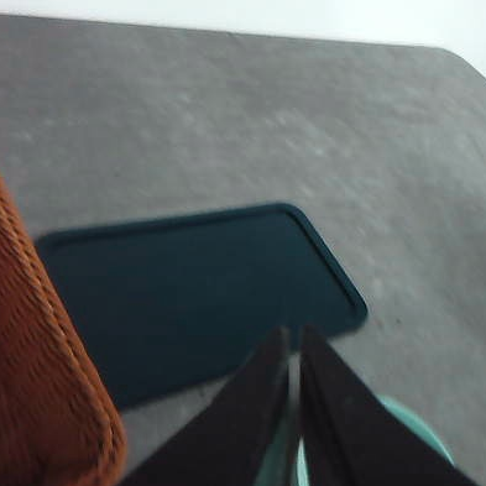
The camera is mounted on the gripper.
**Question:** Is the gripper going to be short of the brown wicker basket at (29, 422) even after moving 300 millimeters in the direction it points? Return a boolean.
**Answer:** False

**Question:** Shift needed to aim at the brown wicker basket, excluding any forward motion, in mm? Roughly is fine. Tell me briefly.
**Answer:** You'd go 160 millimeters left and 168 millimeters down.

